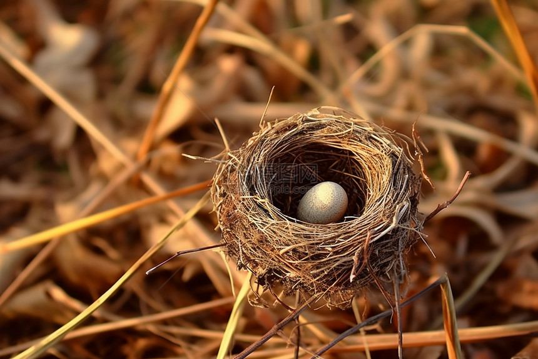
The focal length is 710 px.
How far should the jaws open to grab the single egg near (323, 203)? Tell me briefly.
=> The true width of the single egg near (323, 203) is 2 centimetres.
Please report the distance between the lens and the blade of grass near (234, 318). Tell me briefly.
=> The blade of grass near (234, 318) is at a depth of 32 centimetres.
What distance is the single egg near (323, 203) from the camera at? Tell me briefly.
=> From the lens, the single egg near (323, 203) is about 33 centimetres away.
